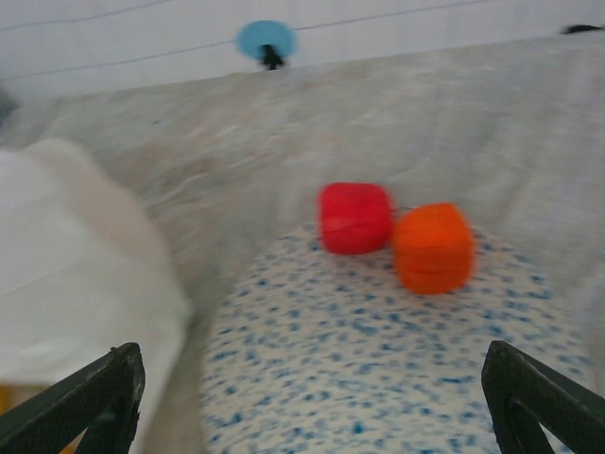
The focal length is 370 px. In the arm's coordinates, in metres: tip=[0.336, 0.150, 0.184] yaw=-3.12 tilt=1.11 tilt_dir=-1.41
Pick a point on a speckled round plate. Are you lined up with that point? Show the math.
Speckled round plate: at (378, 379)
Spot straight below the gripper: (385, 441)
Offset right in the image ≈ -0.001 m
Offset up in the image ≈ 0.037 m
Image right, in the arm's axes = (cos(yaw), sin(yaw)) = (cos(-3.12), sin(-3.12)) = (-1.000, -0.022)
Image up, in the arm's axes = (-sin(yaw), cos(yaw)) = (0.022, -1.000)
Move = offset right · image right + offset up · image up = -0.001 · (-1.000, -0.022) + 0.037 · (0.022, -1.000) = (0.002, -0.037) m
New position = tip + move = (0.336, 0.150) + (0.002, -0.037) = (0.338, 0.113) m
Distance to move = √(0.002² + (-0.037)²) = 0.037 m
Lined up (within 0.02 m)? 0.037 ≥ 0.02, so no
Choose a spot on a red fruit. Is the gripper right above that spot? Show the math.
Red fruit: at (354, 218)
Spot straight below the gripper: (385, 441)
Offset right in the image ≈ -0.001 m
Offset up in the image ≈ 0.136 m
Image right, in the arm's axes = (cos(yaw), sin(yaw)) = (cos(-3.12), sin(-3.12)) = (-1.000, -0.022)
Image up, in the arm's axes = (-sin(yaw), cos(yaw)) = (0.022, -1.000)
Move = offset right · image right + offset up · image up = -0.001 · (-1.000, -0.022) + 0.136 · (0.022, -1.000) = (0.004, -0.136) m
New position = tip + move = (0.336, 0.150) + (0.004, -0.136) = (0.340, 0.014) m
Distance to move = √(0.004² + (-0.136)²) = 0.136 m
Lined up (within 0.02 m)? 0.136 ≥ 0.02, so no
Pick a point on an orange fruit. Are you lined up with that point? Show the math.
Orange fruit: at (434, 248)
Spot straight below the gripper: (385, 441)
Offset right in the image ≈ 0.048 m
Offset up in the image ≈ 0.101 m
Image right, in the arm's axes = (cos(yaw), sin(yaw)) = (cos(-3.12), sin(-3.12)) = (-1.000, -0.022)
Image up, in the arm's axes = (-sin(yaw), cos(yaw)) = (0.022, -1.000)
Move = offset right · image right + offset up · image up = 0.048 · (-1.000, -0.022) + 0.101 · (0.022, -1.000) = (-0.046, -0.102) m
New position = tip + move = (0.336, 0.150) + (-0.046, -0.102) = (0.290, 0.048) m
Distance to move = √((-0.046)² + (-0.102)²) = 0.112 m
Lined up (within 0.02 m)? 0.112 ≥ 0.02, so no
